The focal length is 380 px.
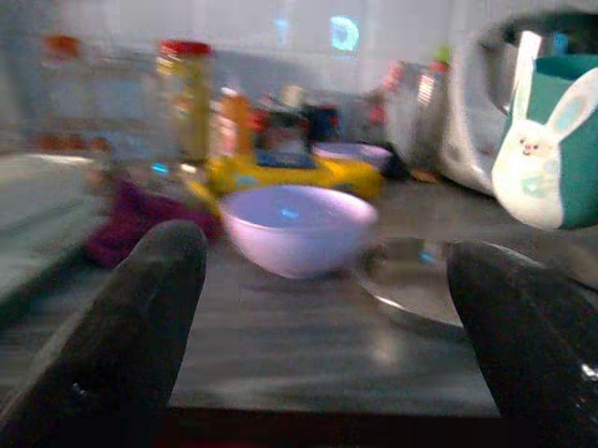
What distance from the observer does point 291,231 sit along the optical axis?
0.29 metres

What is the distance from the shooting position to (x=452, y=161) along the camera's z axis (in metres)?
0.60

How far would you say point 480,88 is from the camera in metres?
0.64

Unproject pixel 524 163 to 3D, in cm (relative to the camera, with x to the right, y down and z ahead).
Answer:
(15.5, -4.2, 26.2)

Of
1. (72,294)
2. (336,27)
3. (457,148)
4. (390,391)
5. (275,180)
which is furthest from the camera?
(336,27)

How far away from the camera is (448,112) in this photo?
0.63 metres

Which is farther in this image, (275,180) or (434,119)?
(434,119)

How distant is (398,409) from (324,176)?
318mm

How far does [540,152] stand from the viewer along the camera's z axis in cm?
25.2

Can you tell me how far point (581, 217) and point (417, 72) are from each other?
53.0 cm

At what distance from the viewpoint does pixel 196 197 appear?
44.3cm

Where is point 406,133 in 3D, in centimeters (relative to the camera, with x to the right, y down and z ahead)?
(19.8, -17.3, 71.8)

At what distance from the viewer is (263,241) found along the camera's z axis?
29.4cm

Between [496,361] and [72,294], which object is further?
[72,294]

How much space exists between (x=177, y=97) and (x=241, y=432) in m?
0.59

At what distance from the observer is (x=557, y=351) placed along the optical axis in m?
0.06

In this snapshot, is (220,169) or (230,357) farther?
(220,169)

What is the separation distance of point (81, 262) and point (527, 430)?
1.199ft

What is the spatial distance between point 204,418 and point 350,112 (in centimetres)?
68.7

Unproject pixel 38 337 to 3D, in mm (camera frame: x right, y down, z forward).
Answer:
(-179, 77, 257)

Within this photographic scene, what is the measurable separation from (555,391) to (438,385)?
0.608ft

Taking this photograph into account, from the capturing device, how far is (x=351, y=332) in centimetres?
26.6

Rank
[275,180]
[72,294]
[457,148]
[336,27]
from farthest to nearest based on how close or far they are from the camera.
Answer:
[336,27], [457,148], [275,180], [72,294]
